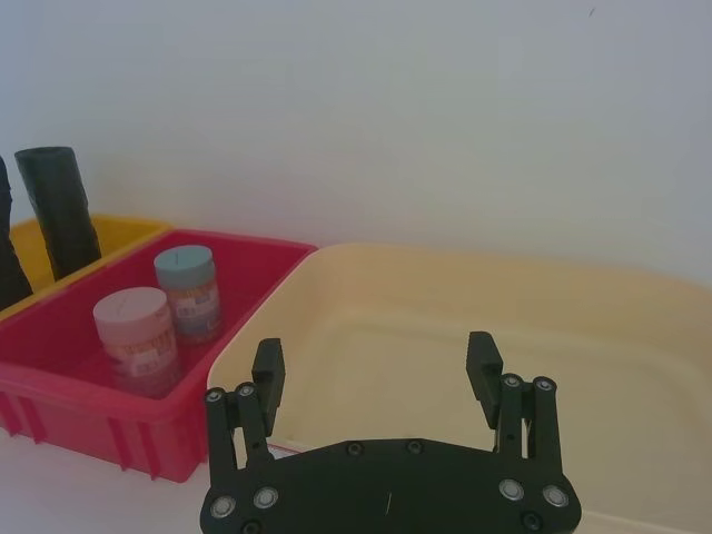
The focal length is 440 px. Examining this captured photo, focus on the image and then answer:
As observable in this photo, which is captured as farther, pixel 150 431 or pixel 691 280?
pixel 691 280

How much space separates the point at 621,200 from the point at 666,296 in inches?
3.39

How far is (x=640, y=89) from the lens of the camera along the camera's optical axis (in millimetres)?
325

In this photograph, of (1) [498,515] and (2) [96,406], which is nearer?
(1) [498,515]

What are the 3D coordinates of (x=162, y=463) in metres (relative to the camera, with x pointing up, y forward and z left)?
(-0.123, 0.270, 0.121)

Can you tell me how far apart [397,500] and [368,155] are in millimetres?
357

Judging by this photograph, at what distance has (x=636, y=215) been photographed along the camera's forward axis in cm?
36.4

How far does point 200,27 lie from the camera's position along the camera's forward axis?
42.4 cm

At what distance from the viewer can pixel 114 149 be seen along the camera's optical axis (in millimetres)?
525

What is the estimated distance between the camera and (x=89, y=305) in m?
0.379

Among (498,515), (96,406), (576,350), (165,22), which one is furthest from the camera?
(165,22)

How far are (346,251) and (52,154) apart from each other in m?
0.288

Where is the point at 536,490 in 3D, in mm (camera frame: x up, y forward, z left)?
(-53, 103, -42)

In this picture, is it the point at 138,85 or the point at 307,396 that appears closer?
the point at 307,396

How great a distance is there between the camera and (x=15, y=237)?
1.566ft

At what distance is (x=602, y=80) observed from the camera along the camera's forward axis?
0.331m

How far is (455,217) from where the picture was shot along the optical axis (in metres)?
0.416

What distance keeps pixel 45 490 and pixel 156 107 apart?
1.241 ft

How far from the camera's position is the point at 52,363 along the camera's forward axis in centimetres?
35.1

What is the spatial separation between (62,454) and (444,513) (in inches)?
11.88

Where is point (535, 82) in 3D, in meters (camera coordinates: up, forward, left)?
(0.147, 0.347, -0.142)

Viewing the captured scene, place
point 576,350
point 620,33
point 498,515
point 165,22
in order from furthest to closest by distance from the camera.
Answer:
point 165,22
point 576,350
point 620,33
point 498,515

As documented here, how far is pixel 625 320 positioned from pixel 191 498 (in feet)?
1.180
